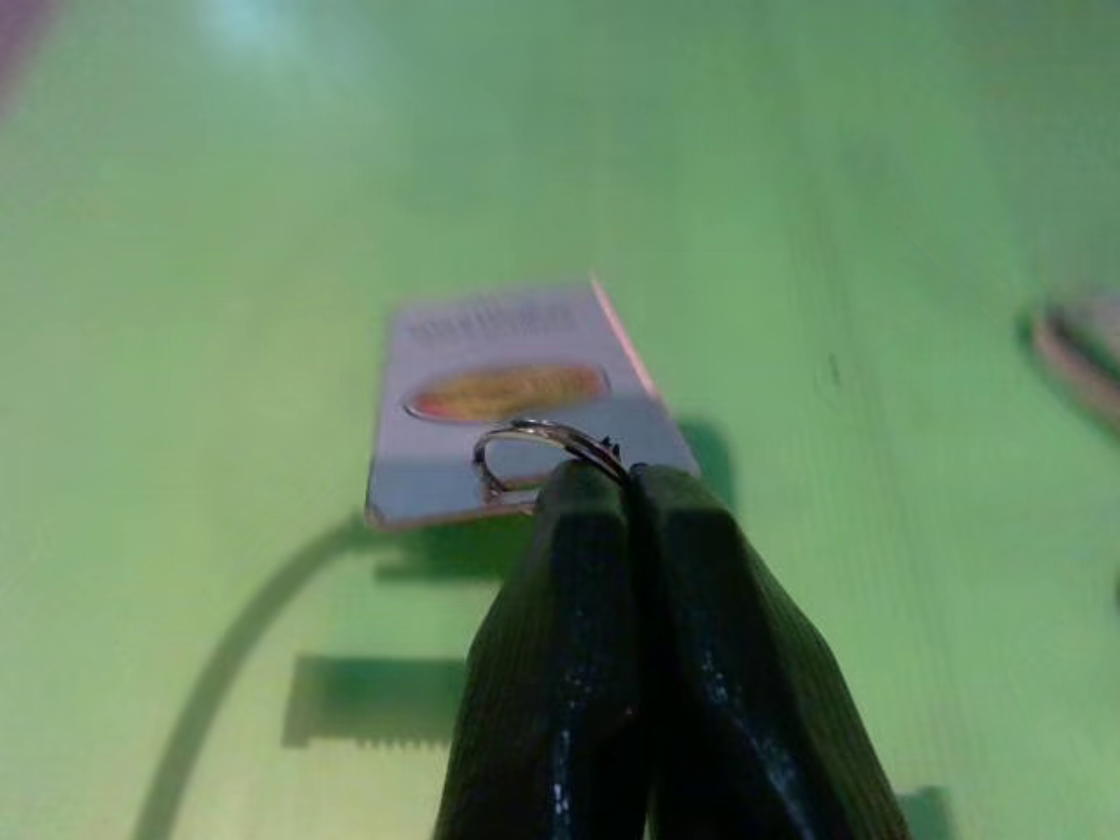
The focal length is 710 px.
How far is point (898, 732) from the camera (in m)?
0.124
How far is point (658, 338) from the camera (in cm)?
15.6
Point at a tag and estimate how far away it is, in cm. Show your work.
Location: (508, 401)
Edges: (379, 422), (649, 381)
Apparent size = sqrt((649 - 379)^2 + (422 - 381)^2) = 273 px
Real size ≈ 5.5 cm
Depth = focal length * real size / apparent size = 710 * 5.5 / 273 = 14.3 cm
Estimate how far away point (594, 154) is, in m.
0.179
